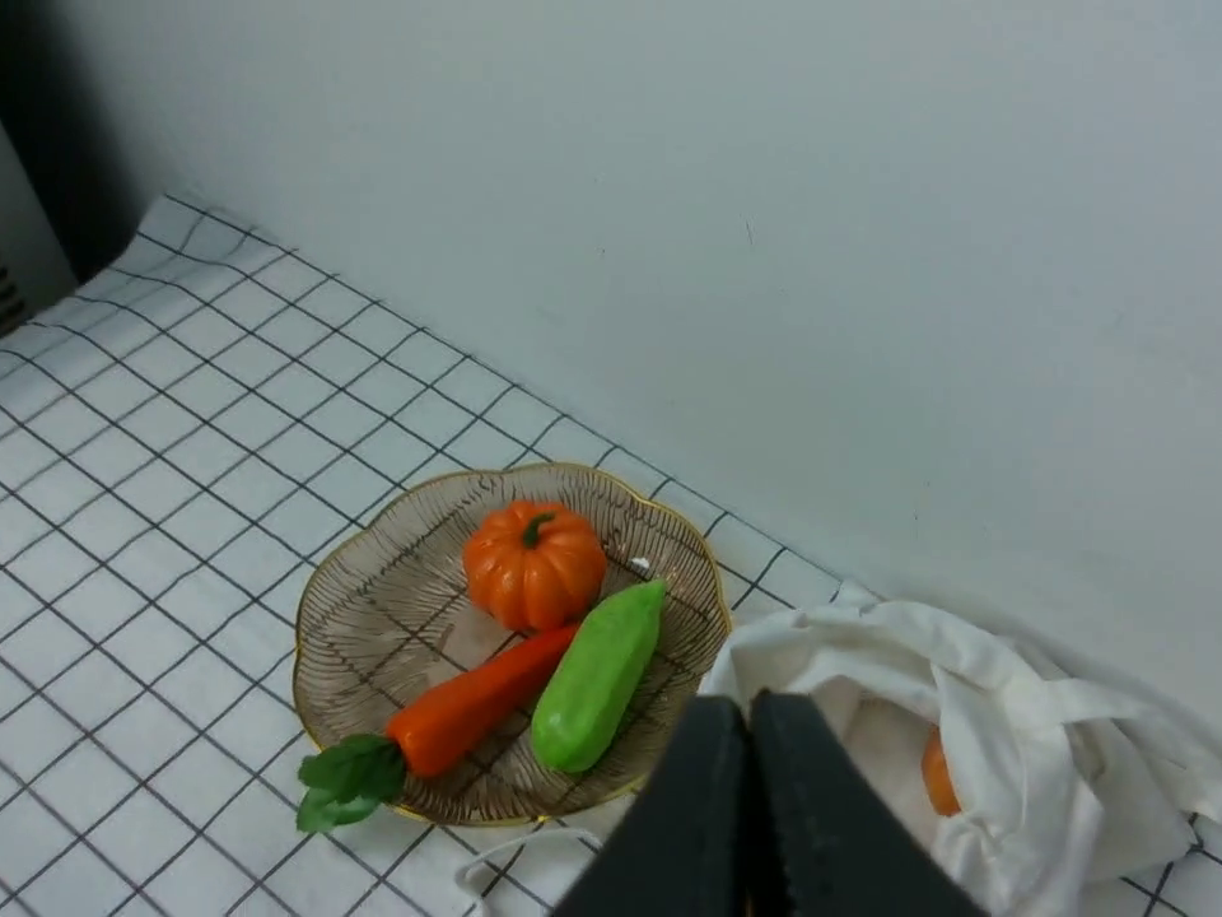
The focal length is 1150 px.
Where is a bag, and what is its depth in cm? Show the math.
Pixel: (1078, 785)
Edge pixels: (811, 609), (1147, 867)
Size in the image = sqrt((1147 - 811)^2 + (867 - 609)^2) = 424 px
True size: about 21.0 cm
Distance = focal length * true size / size in the image = 1150 * 21.0 / 424 = 57.0 cm
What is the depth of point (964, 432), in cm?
59.4
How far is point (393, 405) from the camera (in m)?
0.85
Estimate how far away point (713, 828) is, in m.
0.09
